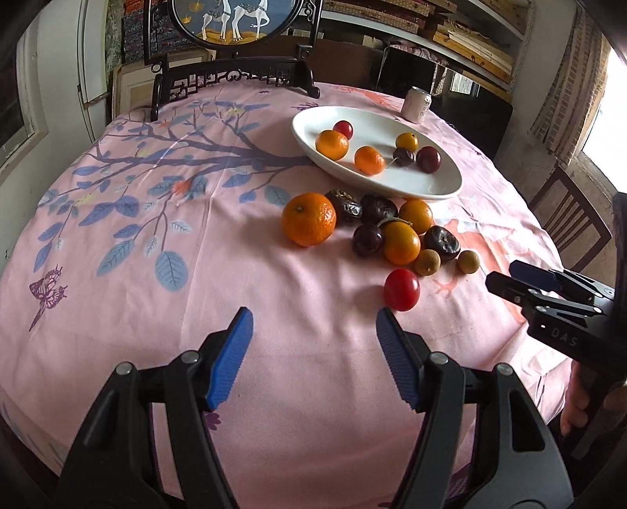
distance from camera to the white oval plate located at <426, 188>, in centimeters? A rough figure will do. 29
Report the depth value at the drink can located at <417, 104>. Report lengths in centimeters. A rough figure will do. 47
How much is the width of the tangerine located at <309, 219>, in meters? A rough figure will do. 0.04
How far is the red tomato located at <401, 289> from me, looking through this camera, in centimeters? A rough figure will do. 17
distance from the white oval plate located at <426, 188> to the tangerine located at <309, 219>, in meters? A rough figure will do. 0.20
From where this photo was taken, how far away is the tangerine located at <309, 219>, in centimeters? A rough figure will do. 18
